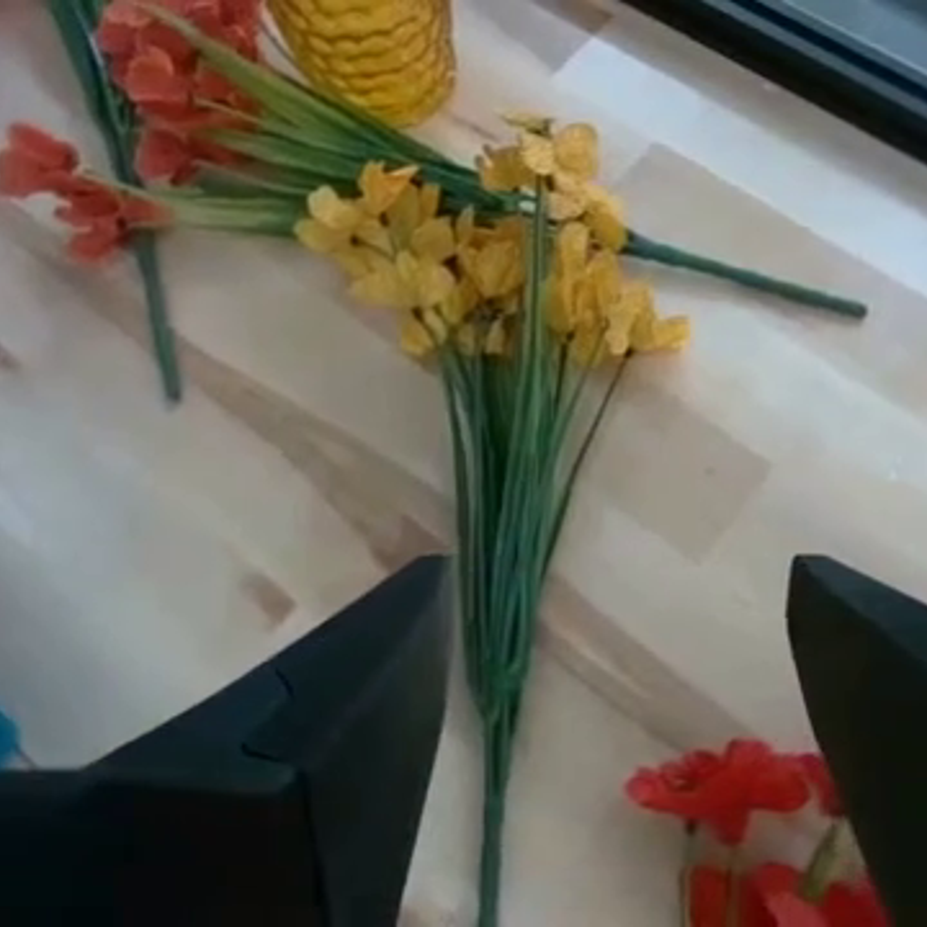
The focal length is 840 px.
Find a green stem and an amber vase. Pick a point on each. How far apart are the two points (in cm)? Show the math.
Green stem: at (645, 248), depth ≈ 30.7 cm
Amber vase: at (369, 47), depth ≈ 29.7 cm
Difference in the image plane ≈ 12.1 cm
Depth difference = 30.7 − 29.7 = 1.0 cm
Total distance = √(difference in the image plane² + depth difference²) = √(12.1² + 1.0²) = 12.1 cm
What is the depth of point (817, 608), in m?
0.097
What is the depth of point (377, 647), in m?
0.077
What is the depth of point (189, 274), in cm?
31.6
